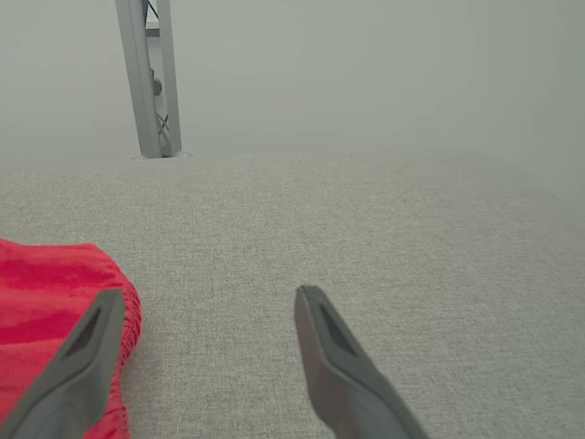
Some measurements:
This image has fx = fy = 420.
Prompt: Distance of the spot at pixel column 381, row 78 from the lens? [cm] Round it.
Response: 68cm

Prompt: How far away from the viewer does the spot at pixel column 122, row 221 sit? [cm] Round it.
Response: 29cm

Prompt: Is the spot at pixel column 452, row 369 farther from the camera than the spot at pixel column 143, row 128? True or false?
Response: False

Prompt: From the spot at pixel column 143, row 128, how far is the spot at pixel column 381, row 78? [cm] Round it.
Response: 37cm

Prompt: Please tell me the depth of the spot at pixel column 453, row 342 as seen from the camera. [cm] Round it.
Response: 22cm

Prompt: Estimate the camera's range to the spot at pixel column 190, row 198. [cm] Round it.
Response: 33cm

